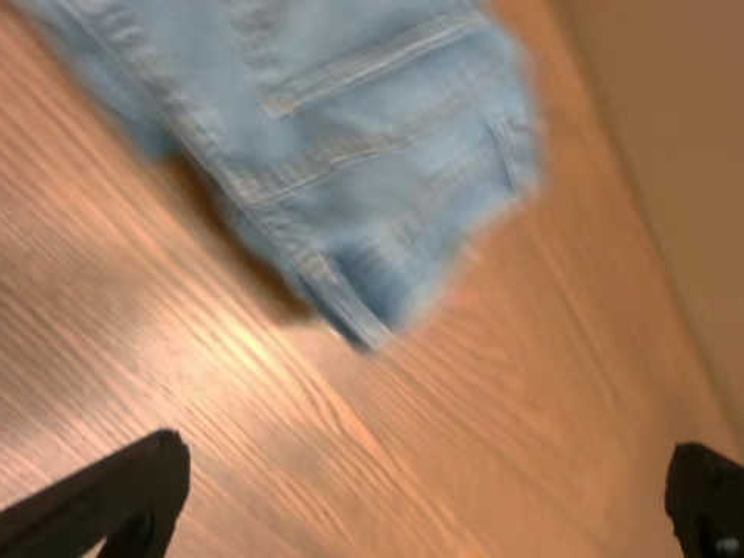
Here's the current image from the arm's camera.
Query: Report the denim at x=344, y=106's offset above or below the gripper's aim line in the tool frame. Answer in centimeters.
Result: Up by 3.9 cm.
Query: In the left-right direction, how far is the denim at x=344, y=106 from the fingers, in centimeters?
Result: Left by 4.4 cm.
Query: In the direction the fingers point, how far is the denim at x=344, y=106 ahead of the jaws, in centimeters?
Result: 20.0 cm.
